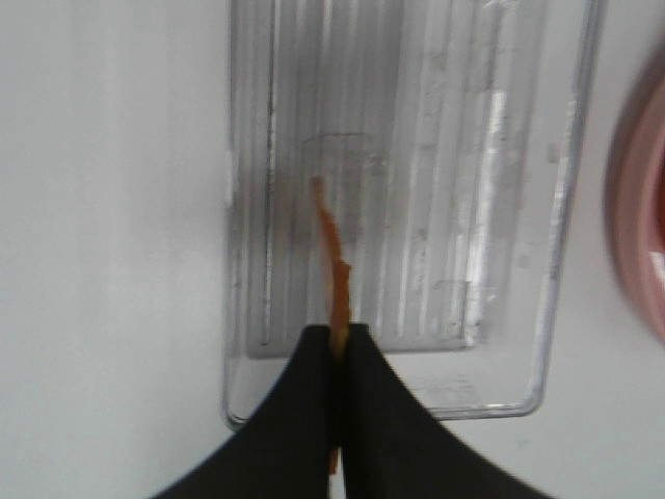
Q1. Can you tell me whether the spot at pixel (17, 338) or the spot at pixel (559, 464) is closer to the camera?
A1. The spot at pixel (17, 338).

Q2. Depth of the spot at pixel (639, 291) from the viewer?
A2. 26.2 centimetres.

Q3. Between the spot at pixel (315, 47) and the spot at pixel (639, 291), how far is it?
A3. 20.1 centimetres.

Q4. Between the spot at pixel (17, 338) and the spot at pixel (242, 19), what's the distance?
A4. 17.1 centimetres.

